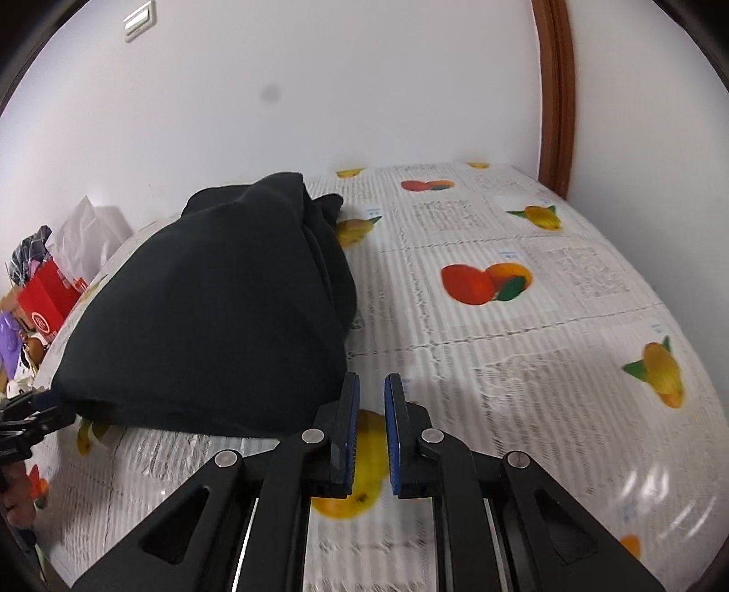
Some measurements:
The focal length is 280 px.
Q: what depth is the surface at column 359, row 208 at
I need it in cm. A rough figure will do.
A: approximately 35 cm
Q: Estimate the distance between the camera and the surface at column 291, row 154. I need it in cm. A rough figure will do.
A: approximately 47 cm
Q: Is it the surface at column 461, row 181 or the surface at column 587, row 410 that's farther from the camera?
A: the surface at column 461, row 181
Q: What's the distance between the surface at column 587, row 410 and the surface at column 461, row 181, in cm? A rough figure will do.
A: approximately 38 cm
